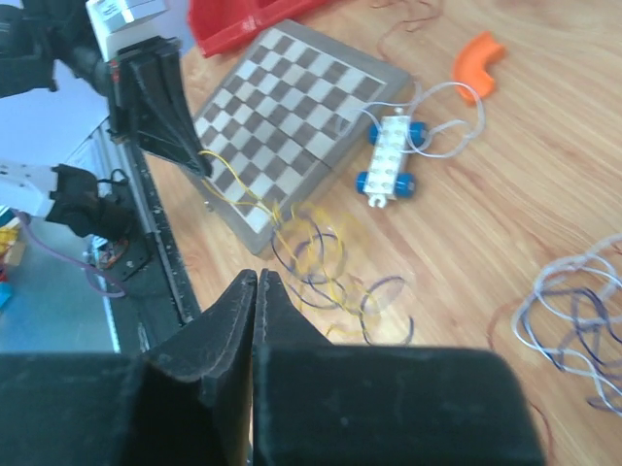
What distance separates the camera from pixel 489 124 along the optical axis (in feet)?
1.515

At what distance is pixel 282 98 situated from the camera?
58.9 cm

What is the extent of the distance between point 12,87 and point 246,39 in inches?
15.50

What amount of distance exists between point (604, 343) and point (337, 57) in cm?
43.4

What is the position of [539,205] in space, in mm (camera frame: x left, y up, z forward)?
(-214, 26, 412)

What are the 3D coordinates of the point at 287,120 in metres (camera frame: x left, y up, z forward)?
(0.034, 0.153, 0.568)

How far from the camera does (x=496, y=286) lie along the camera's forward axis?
0.406m

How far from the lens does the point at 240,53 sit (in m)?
0.697

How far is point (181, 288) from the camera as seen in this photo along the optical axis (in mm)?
600

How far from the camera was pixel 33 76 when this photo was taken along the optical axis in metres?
0.378

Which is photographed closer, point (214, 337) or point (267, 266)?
point (214, 337)

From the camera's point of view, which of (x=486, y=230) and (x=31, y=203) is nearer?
(x=486, y=230)

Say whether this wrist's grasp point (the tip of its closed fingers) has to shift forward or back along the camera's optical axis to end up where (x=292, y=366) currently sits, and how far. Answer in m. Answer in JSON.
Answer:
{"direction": "back", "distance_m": 0.115}

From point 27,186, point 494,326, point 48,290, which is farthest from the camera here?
point 48,290

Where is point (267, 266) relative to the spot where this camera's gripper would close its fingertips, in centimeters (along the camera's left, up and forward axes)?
(3.6, -2.6, 38.7)

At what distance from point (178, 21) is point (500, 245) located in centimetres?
70.8

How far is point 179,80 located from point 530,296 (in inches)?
14.87

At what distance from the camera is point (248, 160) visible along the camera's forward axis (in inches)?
22.79

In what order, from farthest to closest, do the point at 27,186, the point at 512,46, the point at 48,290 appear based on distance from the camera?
1. the point at 48,290
2. the point at 27,186
3. the point at 512,46

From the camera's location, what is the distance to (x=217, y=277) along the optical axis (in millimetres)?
571

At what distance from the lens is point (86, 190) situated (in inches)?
23.44

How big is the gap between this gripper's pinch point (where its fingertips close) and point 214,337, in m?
0.064

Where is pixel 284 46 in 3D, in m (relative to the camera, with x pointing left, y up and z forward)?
(0.041, 0.282, 0.624)

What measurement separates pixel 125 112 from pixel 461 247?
35.5 cm

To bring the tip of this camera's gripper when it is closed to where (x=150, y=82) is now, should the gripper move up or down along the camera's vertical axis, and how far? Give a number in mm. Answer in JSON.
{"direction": "up", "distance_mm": 152}

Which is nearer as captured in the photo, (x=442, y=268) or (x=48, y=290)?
(x=442, y=268)

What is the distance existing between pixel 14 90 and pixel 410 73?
44.7cm
